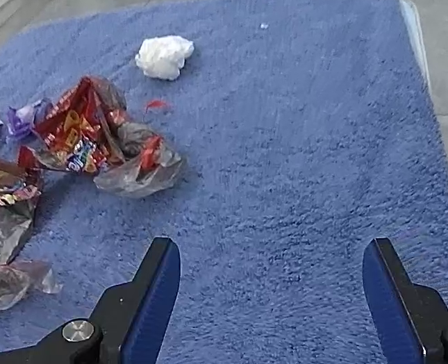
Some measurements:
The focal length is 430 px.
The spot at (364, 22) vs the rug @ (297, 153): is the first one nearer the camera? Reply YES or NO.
NO.
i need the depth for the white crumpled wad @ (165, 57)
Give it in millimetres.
Maybe 367 mm.
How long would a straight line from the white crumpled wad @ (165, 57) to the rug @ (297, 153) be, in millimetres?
approx 159 mm
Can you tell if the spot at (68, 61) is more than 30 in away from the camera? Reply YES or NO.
NO.
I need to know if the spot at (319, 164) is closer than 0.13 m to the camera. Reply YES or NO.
NO.
